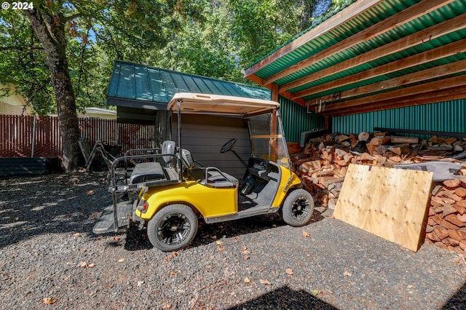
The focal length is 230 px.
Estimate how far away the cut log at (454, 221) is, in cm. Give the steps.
Edges: (445, 216), (465, 225)
Physical size ≈ 28.5 cm
Size in pixels = √((465 - 445)² + (225 - 216)²) = 22 px
Depth = focal length × physical size / size in pixels = 230 × 28.5 / 22 = 298.0 cm
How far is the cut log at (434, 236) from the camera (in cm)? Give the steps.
Edges: (425, 237), (438, 237)
Physical size ≈ 17.2 cm
Size in pixels = 438 - 425 = 13 px
Depth = focal length × physical size / size in pixels = 230 × 17.2 / 13 = 304.3 cm
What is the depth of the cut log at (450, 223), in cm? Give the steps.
Edges: (440, 222), (459, 222)
Physical size ≈ 24.7 cm
Size in pixels = 459 - 440 = 19 px
Depth = focal length × physical size / size in pixels = 230 × 24.7 / 19 = 299.0 cm
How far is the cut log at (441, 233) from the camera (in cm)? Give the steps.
Edges: (433, 231), (447, 231)
Physical size ≈ 18.5 cm
Size in pixels = 447 - 433 = 14 px
Depth = focal length × physical size / size in pixels = 230 × 18.5 / 14 = 303.9 cm
